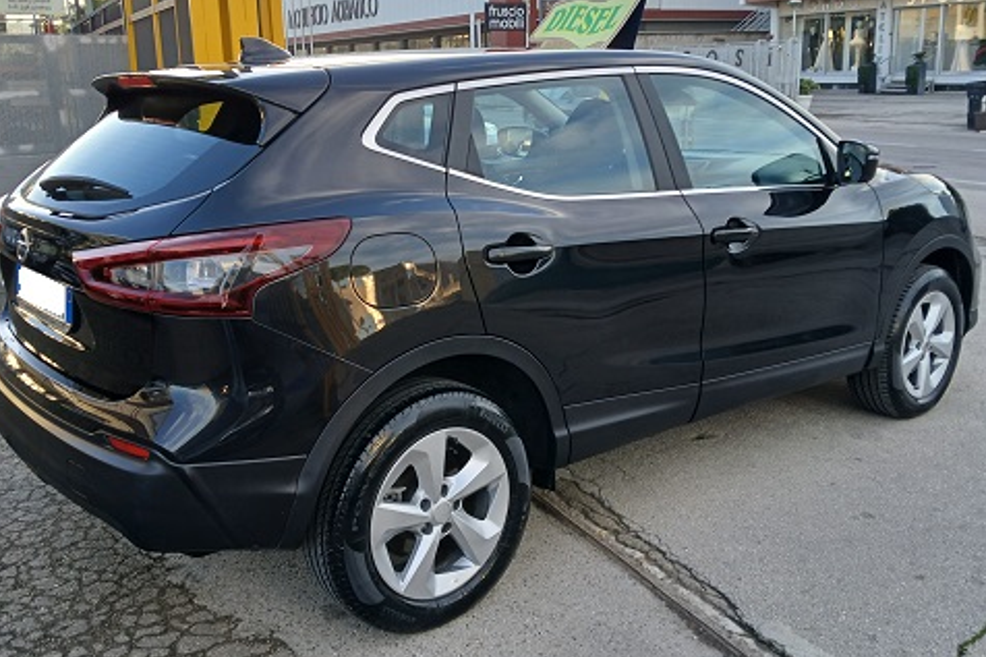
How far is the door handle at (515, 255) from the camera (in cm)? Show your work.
Edges: (485, 255), (553, 253)
Physical size ≈ 18.3 cm
Size in pixels = √((553 - 485)² + (255 - 253)²) = 68 px
Focal length ≈ 930 px
Depth = focal length × physical size / size in pixels = 930 × 18.3 / 68 = 250.3 cm
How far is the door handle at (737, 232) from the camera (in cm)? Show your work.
Edges: (710, 234), (759, 234)
Physical size ≈ 16.6 cm
Size in pixels = 759 - 710 = 49 px
Depth = focal length × physical size / size in pixels = 930 × 16.6 / 49 = 315.1 cm
